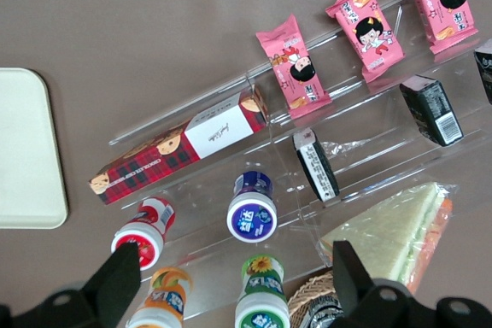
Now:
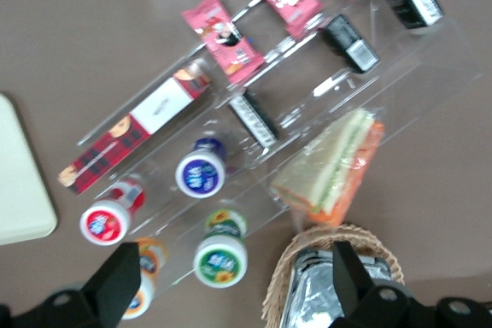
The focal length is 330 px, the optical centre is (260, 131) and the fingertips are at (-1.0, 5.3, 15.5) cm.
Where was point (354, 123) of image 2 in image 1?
[428, 200]
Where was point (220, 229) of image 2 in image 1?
[265, 283]
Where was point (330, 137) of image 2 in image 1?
[400, 211]
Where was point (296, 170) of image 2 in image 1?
[360, 238]
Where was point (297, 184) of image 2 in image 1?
[364, 256]
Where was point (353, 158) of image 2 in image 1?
[424, 241]
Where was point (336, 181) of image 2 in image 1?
[409, 266]
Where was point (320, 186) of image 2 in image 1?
[395, 272]
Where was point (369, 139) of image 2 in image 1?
[439, 219]
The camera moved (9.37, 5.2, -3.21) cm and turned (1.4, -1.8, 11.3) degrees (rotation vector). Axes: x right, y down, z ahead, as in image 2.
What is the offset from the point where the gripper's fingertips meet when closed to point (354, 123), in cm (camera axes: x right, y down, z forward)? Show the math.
Same point in image 1: (428, 200)
Lens distortion: small
Without the rotation = (428, 200) rotated by (-1.4, 1.8, -11.3) degrees = (453, 174)
Parallax in x = 453 − 354 = 99 px
Pixels from centre = 453 − 260 = 193 px
Depth = (focal length × move right − pixels from centre × move ahead) / parallax = (330 × 9.37 − 193 × (-3.21)) / 99 = (3092.1 − (-619.53)) / 99 = 3711.63 / 99 = 37.5 cm
Right of the camera = (x − centre x) × depth / focal length = (354 − 260) × 37.5 / 330 = 10.7 cm
Down from the camera = (y − centre y) × depth / focal length = (123 − 131) × 37.5 / 330 = -0.9 cm
From the fingertips = (right, down, depth) − fingertips = (10.7, -0.9, 37.5) − (-1.0, 5.3, 15.5) = (11.7, -6.2, 22.0) cm
Between the fingers? no
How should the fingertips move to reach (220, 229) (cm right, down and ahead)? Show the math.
Same point in image 1: (265, 283)
Lens distortion: small
Without the rotation = (265, 283) rotated by (-1.4, 1.8, -11.3) degrees = (306, 288)
Parallax in x = 306 − 220 = 86 px
Pixels from centre = 306 − 260 = 46 px
Depth = (focal length × move right − pixels from centre × move ahead) / parallax = (330 × 9.37 − 46 × (-3.21)) / 86 = (3092.1 − (-147.66)) / 86 = 3239.76 / 86 = 37.7 cm
Right of the camera = (x − centre x) × depth / focal length = (220 − 260) × 37.7 / 330 = -4.6 cm
Down from the camera = (y − centre y) × depth / focal length = (229 − 131) × 37.7 / 330 = 11.2 cm
From the fingertips = (right, down, depth) − fingertips = (-4.6, 11.2, 37.7) − (-1.0, 5.3, 15.5) = (-3.6, 5.9, 22.2) cm
Between the fingers? no
